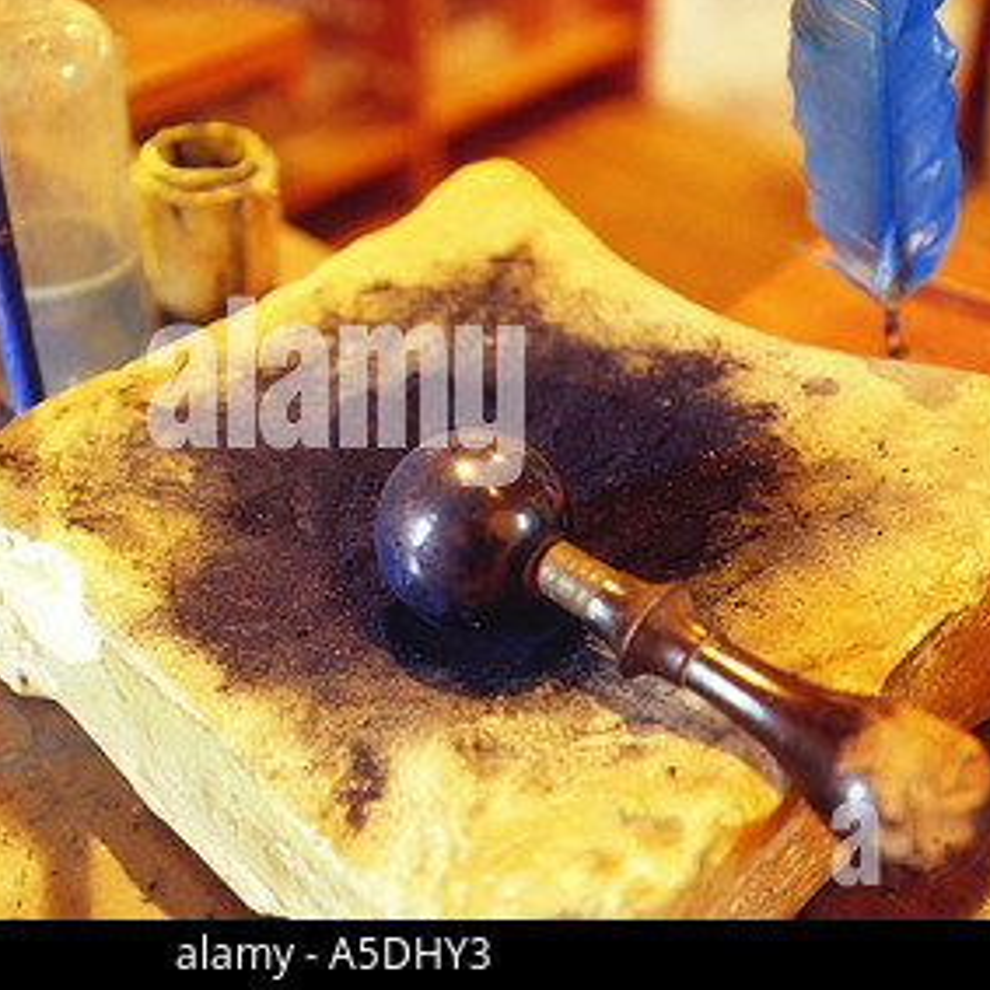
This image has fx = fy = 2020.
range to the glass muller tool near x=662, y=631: 49.9 centimeters
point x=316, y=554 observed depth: 55.1 centimeters
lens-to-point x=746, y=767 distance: 49.8 centimeters
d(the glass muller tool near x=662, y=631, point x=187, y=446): 15.3 centimeters
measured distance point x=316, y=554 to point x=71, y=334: 13.9 centimeters
